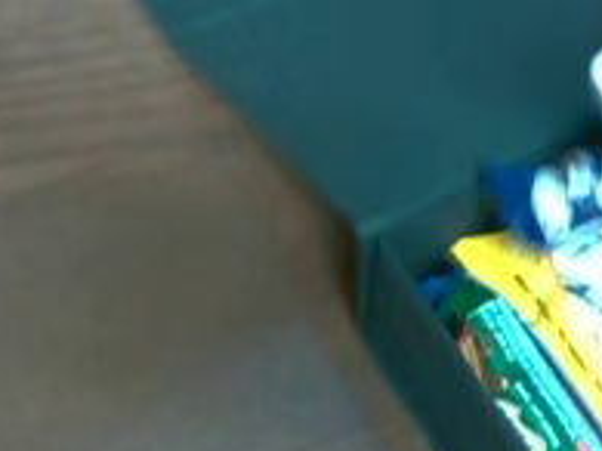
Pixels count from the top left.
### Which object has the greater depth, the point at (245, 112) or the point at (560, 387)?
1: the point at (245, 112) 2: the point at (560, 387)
1

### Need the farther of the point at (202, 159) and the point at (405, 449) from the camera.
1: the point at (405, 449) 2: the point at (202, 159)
2

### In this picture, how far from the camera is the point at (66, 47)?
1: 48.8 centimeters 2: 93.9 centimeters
1

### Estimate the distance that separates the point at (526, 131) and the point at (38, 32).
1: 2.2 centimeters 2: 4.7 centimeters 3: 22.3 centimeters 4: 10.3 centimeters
3

